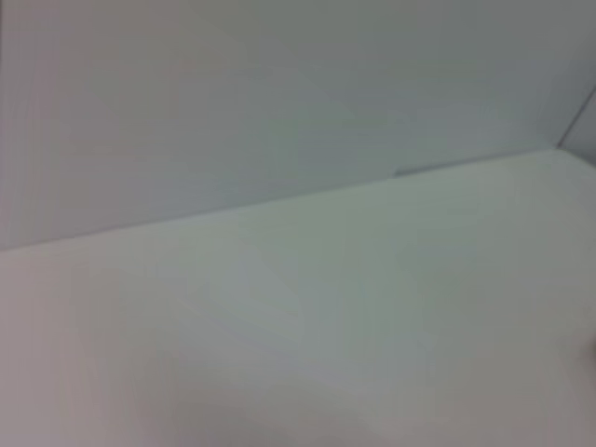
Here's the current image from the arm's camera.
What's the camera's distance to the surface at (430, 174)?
Maybe 60.9 centimeters.

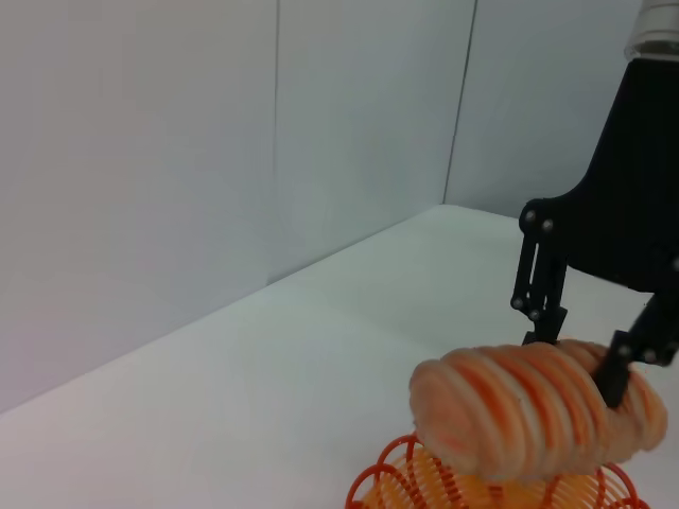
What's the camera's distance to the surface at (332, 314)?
Maybe 56.4 centimeters.

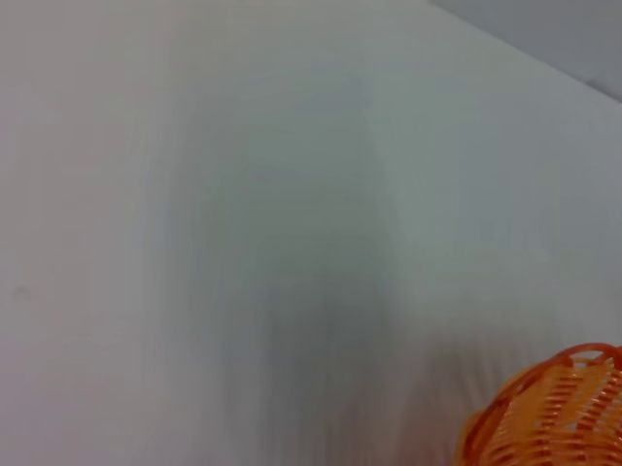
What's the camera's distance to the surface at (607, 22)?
Maybe 41.4 centimeters.

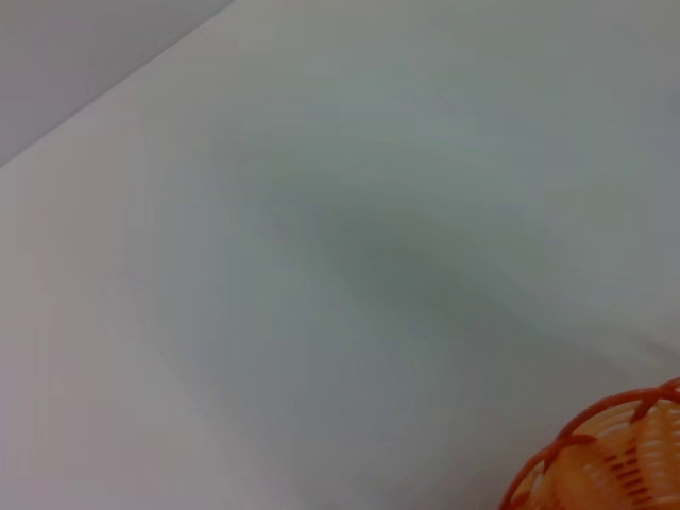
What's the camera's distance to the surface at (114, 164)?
Maybe 30.5 centimeters.

